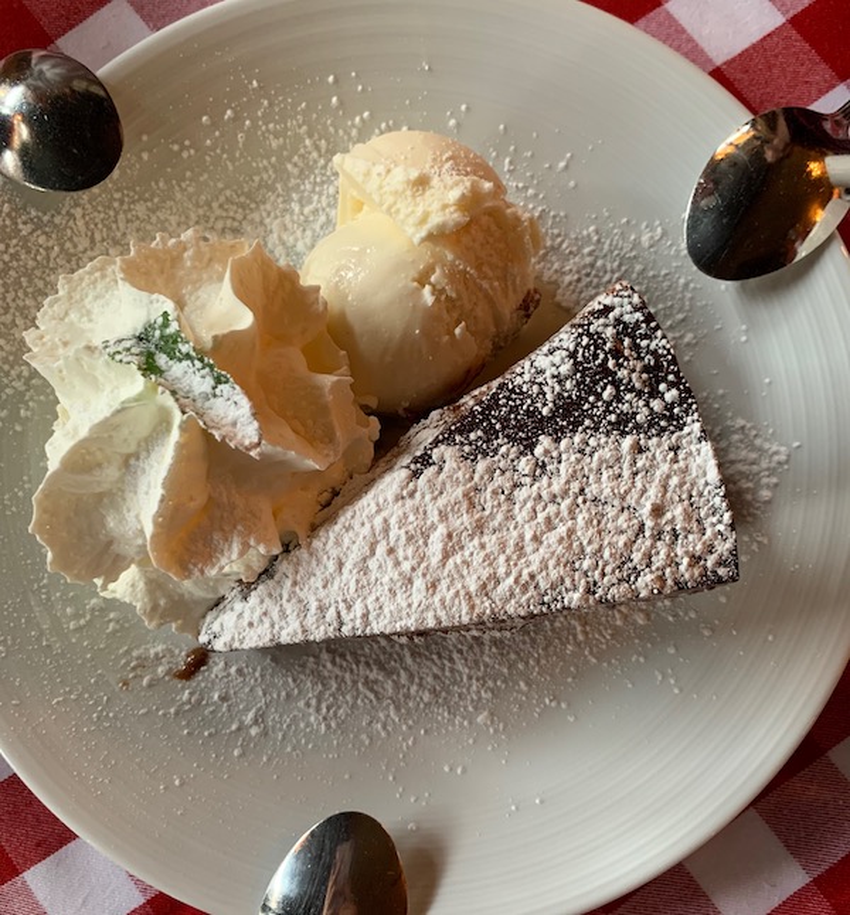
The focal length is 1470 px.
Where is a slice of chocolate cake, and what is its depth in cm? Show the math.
Pixel: (516, 500)
Edge pixels: (201, 640), (699, 419)
Size in pixels = sqrt((699 - 201)^2 + (640 - 419)^2) = 545 px
Actual size ≈ 13.0 cm
Distance from the camera = focal length * actual size / size in pixels = 1470 * 13.0 / 545 = 35.1 cm
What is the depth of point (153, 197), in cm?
39.3
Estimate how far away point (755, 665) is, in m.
0.376
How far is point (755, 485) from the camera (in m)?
0.379
